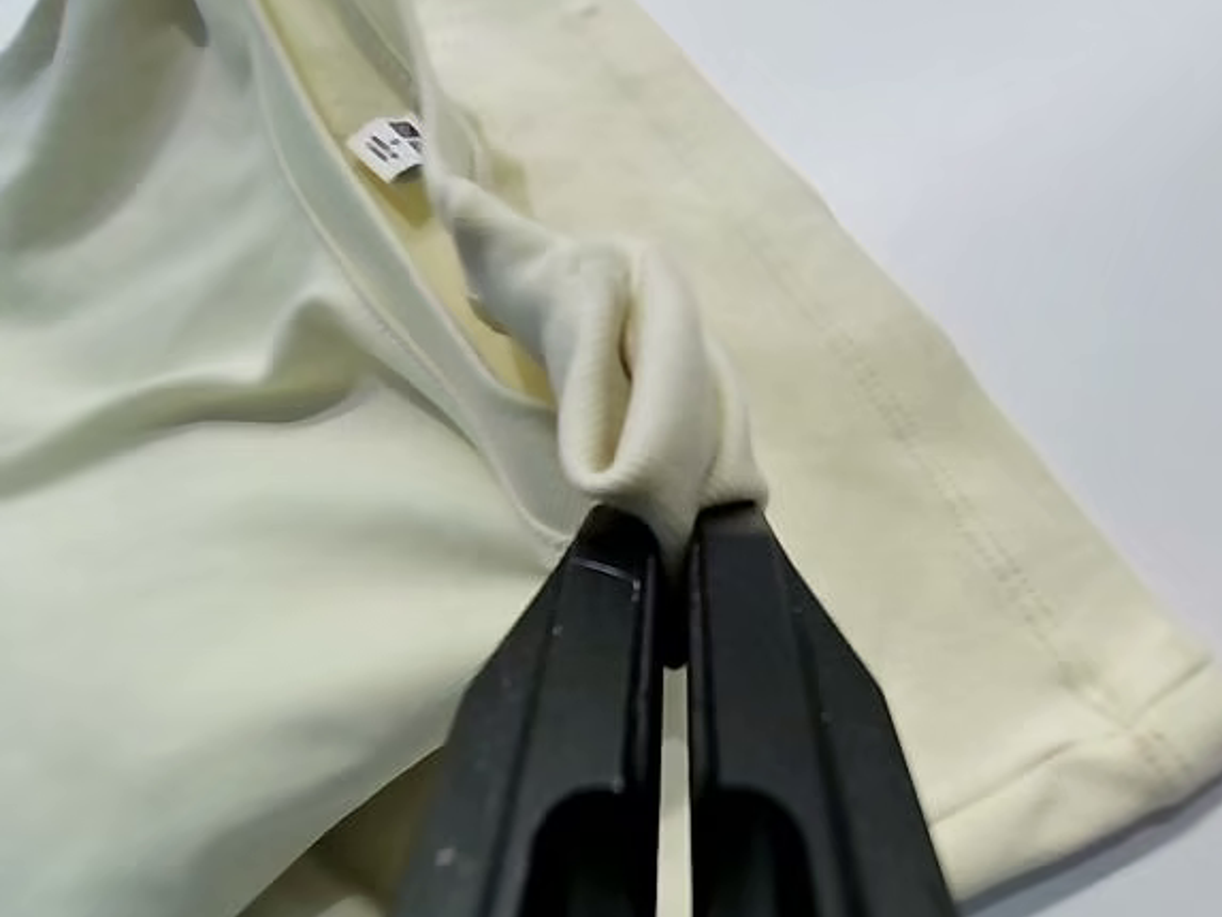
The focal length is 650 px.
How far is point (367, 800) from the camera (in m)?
0.12
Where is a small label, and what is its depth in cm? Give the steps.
Pixel: (387, 146)
Edge pixels: (367, 165), (420, 126)
Size in pixels = sqrt((420 - 367)^2 + (165 - 126)^2) = 66 px
Real size ≈ 1.9 cm
Distance from the camera = focal length * real size / size in pixels = 650 * 1.9 / 66 = 18.7 cm
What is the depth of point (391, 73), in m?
0.19
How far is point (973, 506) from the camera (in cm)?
12.8
